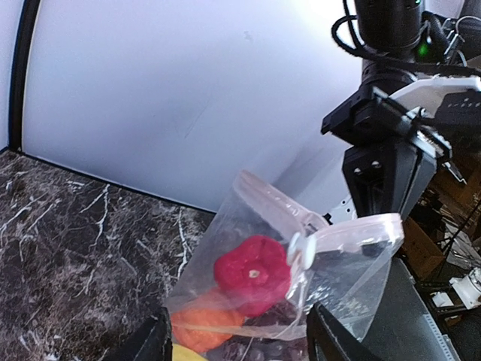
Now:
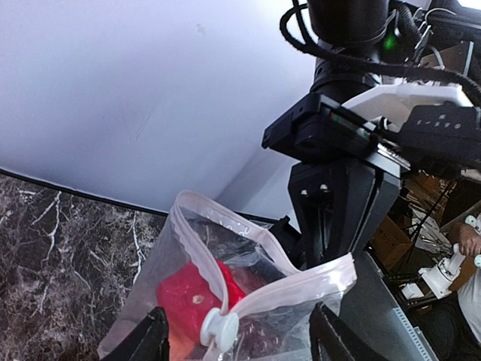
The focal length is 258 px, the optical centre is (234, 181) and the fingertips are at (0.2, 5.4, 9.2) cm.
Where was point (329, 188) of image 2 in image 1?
[380, 163]
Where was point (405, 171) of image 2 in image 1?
[439, 156]
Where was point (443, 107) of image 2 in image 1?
[466, 93]
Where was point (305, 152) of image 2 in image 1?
[361, 132]
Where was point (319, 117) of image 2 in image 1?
[373, 103]
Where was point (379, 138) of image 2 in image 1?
[419, 124]
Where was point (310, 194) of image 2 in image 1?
[363, 171]
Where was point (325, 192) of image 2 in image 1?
[375, 167]
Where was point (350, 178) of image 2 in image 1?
[398, 153]
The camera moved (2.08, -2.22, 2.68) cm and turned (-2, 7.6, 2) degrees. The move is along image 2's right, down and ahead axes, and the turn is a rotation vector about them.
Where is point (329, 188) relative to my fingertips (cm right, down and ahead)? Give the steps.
Same point in image 1: (380, 163)
Lens distortion: too large to triangulate
Estimated depth ≈ 14.0 cm
Right of the camera ≈ 5.4 cm
Down from the camera ≈ 0.4 cm
From the fingertips = (right, down, depth) - fingertips = (5.4, 0.4, 14.0) - (0.2, 5.4, 9.2) = (5.2, -5.0, 4.8) cm
Is that point where the fingertips would close? no
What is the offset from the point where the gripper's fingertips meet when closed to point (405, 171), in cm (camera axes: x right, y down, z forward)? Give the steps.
Same point in image 1: (439, 156)
Lens distortion: too large to triangulate
Estimated depth ≈ 14.4 cm
Right of the camera ≈ 11.3 cm
Down from the camera ≈ -0.7 cm
From the fingertips = (right, down, depth) - fingertips = (11.3, -0.7, 14.4) - (0.2, 5.4, 9.2) = (11.1, -6.1, 5.2) cm
Is that point where the fingertips would close? no
